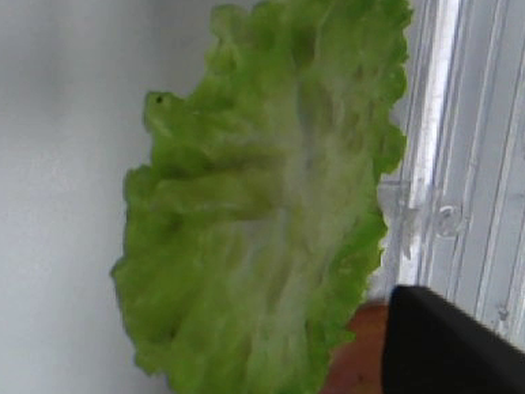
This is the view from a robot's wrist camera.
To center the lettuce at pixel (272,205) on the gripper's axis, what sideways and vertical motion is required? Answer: 2.1 cm to the right, 1.1 cm up
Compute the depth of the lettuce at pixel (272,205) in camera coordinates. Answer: ~14.7 cm
